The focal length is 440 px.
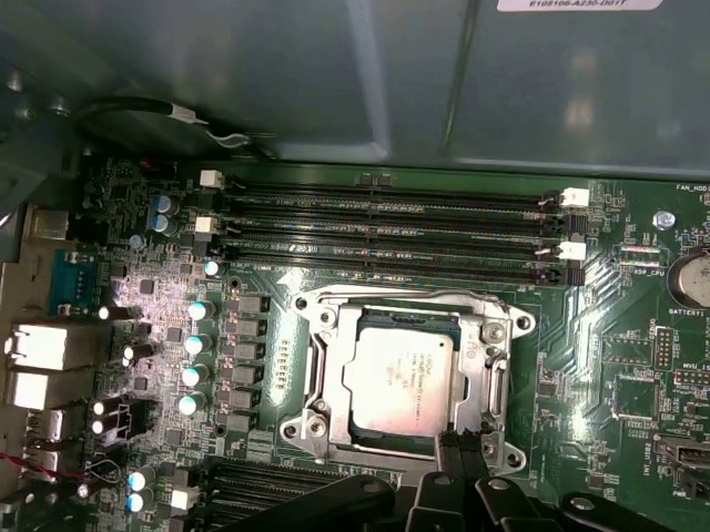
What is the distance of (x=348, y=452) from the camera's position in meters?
0.183

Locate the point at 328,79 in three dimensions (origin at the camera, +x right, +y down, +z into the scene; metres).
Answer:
(-0.007, -0.057, 0.127)

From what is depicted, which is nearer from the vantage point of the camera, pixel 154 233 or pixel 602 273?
pixel 602 273

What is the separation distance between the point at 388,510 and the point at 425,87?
0.365ft

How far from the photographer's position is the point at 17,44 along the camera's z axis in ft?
0.399

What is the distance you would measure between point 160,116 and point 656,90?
6.09 inches

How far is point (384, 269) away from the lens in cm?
18.6

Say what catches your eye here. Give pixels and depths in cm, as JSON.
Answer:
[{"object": "thin metal lever", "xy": [387, 296], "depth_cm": 18.2}, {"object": "cpu cover", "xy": [488, 359], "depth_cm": 17.6}]

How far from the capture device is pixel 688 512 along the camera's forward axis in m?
0.167

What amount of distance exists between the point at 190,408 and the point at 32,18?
0.146 metres

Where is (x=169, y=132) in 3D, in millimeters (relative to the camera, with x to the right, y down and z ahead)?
(-72, -56, 172)

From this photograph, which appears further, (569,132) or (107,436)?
(107,436)

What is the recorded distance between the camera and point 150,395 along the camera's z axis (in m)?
0.199

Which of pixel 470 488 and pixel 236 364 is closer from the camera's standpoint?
pixel 470 488

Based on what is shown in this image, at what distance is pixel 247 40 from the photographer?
0.364ft

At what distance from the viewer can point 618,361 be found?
0.173 m

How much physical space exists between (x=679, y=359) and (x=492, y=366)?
0.239 feet

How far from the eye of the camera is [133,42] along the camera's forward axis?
118 millimetres
